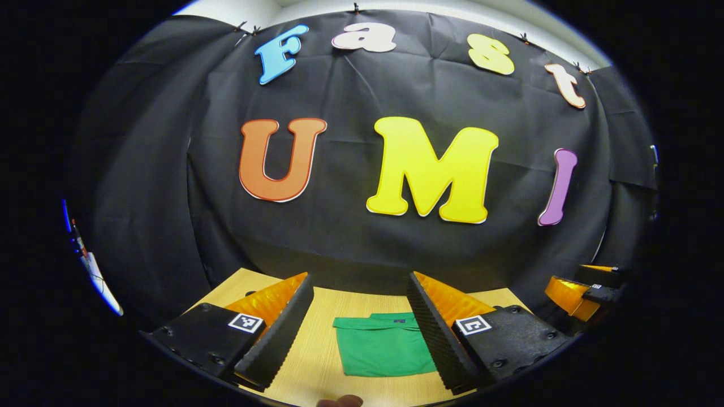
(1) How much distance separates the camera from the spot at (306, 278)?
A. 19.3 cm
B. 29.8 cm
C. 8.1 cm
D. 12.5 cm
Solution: D
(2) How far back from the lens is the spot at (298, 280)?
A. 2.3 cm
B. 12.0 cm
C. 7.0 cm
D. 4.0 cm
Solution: B
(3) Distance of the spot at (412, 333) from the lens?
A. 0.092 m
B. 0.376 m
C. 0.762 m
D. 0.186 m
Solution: B
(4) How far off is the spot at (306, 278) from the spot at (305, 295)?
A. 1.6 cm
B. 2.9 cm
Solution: A
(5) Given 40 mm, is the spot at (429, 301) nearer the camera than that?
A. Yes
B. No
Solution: B
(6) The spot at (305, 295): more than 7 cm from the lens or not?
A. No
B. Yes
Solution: B
